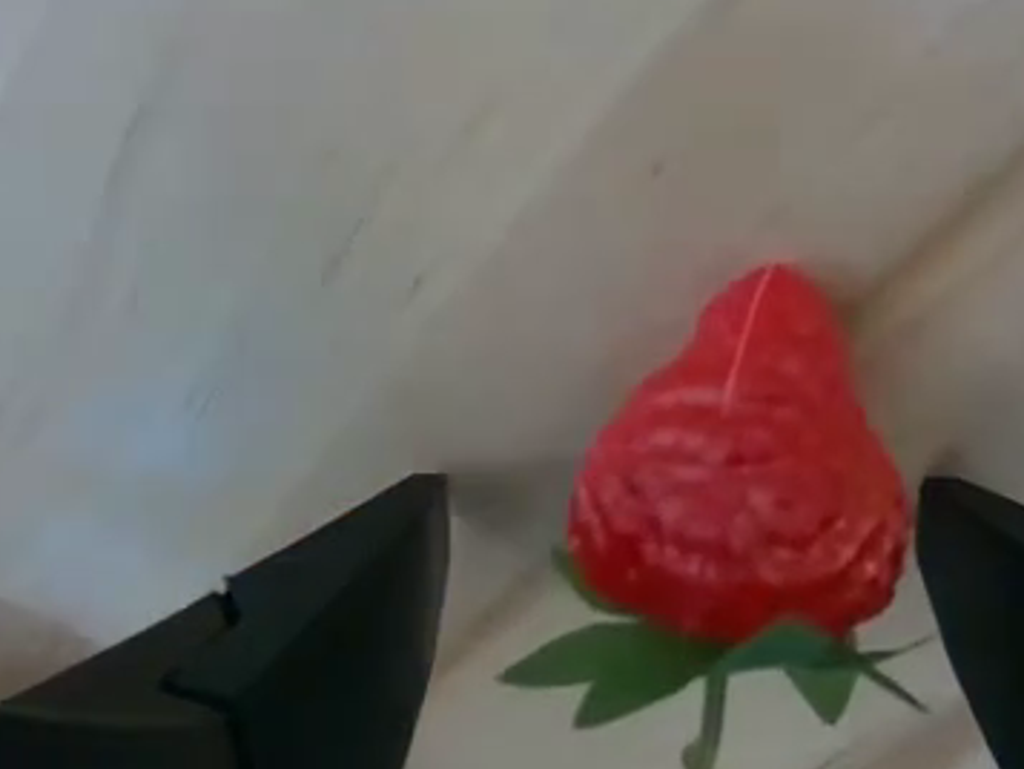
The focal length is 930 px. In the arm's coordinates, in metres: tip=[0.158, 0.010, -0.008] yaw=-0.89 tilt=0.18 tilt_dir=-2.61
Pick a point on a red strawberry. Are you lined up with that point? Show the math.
Red strawberry: at (741, 474)
Where the gripper would land: (690, 515)
Error right in the picture ~ 0.002 m
Error up in the picture ~ 0.022 m
Picture right, in the arm's axes = (cos(yaw), sin(yaw)) = (cos(-0.89), sin(-0.89)) = (0.629, -0.777)
Picture up, in the arm's axes = (-sin(yaw), cos(yaw)) = (0.777, 0.629)
Move = error right * picture right + error up * picture up = 0.002 * (0.629, -0.777) + 0.022 * (0.777, 0.629) = (0.018, 0.012) m
Goal = tip + move = (0.158, 0.010) + (0.018, 0.012) = (0.176, 0.022) m
Length of the move = sqrt(0.018**2 + 0.012**2) = 0.022 m
Lined up (within 0.02 m)? 0.022 >= 0.02, so no
